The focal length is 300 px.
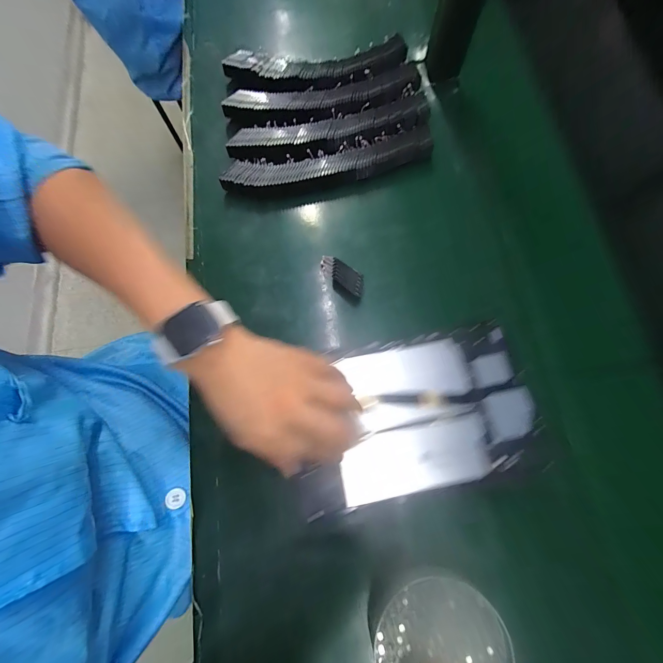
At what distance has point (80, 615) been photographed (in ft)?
0.631

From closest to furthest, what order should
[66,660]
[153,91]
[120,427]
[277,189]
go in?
[66,660] → [120,427] → [277,189] → [153,91]

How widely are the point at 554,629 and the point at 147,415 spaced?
1.809 feet

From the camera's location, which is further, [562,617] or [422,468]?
[562,617]

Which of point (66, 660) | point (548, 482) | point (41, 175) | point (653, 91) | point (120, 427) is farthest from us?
point (653, 91)

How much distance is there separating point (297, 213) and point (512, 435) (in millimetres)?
347

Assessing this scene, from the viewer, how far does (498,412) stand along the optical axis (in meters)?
0.292

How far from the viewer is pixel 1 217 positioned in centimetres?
21.9

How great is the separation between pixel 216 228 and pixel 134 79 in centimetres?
82.9

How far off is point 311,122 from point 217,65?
0.176 metres

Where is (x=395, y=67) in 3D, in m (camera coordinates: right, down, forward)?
(0.088, -0.362, 0.406)

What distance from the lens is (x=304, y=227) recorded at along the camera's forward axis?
1.237 feet

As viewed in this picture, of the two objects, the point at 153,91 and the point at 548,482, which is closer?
the point at 548,482

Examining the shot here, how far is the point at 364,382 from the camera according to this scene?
0.991 ft

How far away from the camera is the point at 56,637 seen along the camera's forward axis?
17.6 cm

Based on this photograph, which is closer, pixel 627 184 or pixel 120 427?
pixel 120 427

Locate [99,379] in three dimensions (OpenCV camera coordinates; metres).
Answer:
(-0.260, 0.053, 0.331)

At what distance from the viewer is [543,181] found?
511 millimetres

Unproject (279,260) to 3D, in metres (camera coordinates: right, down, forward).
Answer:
(-0.065, -0.088, 0.368)

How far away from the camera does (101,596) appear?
0.850ft

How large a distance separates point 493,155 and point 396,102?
200 millimetres

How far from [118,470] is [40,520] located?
93 millimetres

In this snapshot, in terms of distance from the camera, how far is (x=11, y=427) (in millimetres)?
199
